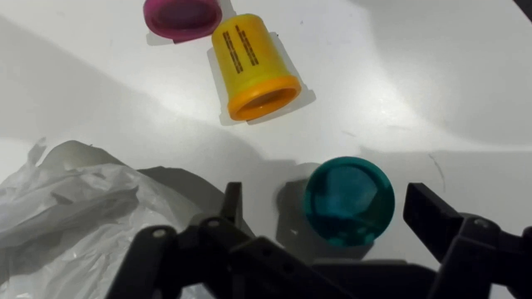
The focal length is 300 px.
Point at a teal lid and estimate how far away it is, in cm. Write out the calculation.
Position in the image: (349, 201)
Edges: (303, 201), (394, 201)
Size in pixels = 394 - 303 = 91 px
Real size: about 5.2 cm
Distance = focal length * real size / size in pixels = 300 * 5.2 / 91 = 17.1 cm
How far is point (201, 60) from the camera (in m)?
0.23
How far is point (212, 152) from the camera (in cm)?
23.1
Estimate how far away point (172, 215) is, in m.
0.17
